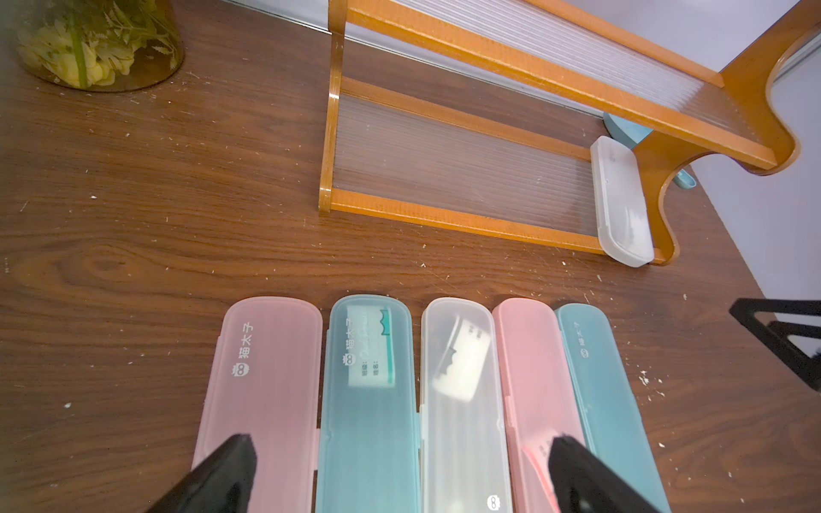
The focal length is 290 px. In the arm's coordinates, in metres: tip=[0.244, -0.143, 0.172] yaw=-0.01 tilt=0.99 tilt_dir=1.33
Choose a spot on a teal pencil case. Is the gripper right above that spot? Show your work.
Teal pencil case: at (369, 431)
Where the gripper would land: (348, 441)
Gap right in the image ≈ 0.015 m
Gap up in the image ≈ 0.006 m
Image right, in the arm's axes = (cos(yaw), sin(yaw)) = (cos(-0.01), sin(-0.01)) = (1.000, -0.010)
Image up, in the arm's axes = (-sin(yaw), cos(yaw)) = (0.010, 1.000)
Move = gap right × image right + gap up × image up = 0.015 × (1.000, -0.010) + 0.006 × (0.010, 1.000) = (0.015, 0.006) m
Target = tip + move = (0.244, -0.143) + (0.015, 0.006) = (0.259, -0.137) m
Distance to move = √(0.015² + 0.006²) = 0.016 m
Lined up (within 0.02 m)? 0.016 < 0.02, so yes
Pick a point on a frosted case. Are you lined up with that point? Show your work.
Frosted case: at (466, 474)
Where the gripper would land: (348, 441)
Gap right in the image ≈ 0.095 m
Gap up in the image ≈ -0.022 m
Image right, in the arm's axes = (cos(yaw), sin(yaw)) = (cos(-0.01), sin(-0.01)) = (1.000, -0.010)
Image up, in the arm's axes = (-sin(yaw), cos(yaw)) = (0.010, 1.000)
Move = gap right × image right + gap up × image up = 0.095 × (1.000, -0.010) + (-0.022) × (0.010, 1.000) = (0.095, -0.023) m
Target = tip + move = (0.244, -0.143) + (0.095, -0.023) = (0.339, -0.166) m
Distance to move = √(0.095² + (-0.023)²) = 0.098 m
Lined up (within 0.02 m)? 0.098 ≥ 0.02, so no
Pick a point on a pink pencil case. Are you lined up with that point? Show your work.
Pink pencil case: at (263, 383)
Where the gripper would land: (348, 441)
Gap right in the image ≈ -0.065 m
Gap up in the image ≈ 0.035 m
Image right, in the arm's axes = (cos(yaw), sin(yaw)) = (cos(-0.01), sin(-0.01)) = (1.000, -0.010)
Image up, in the arm's axes = (-sin(yaw), cos(yaw)) = (0.010, 1.000)
Move = gap right × image right + gap up × image up = -0.065 × (1.000, -0.010) + 0.035 × (0.010, 1.000) = (-0.065, 0.036) m
Target = tip + move = (0.244, -0.143) + (-0.065, 0.036) = (0.179, -0.107) m
Distance to move = √((-0.065)² + 0.036²) = 0.074 m
Lined up (within 0.02 m)? 0.074 ≥ 0.02, so no
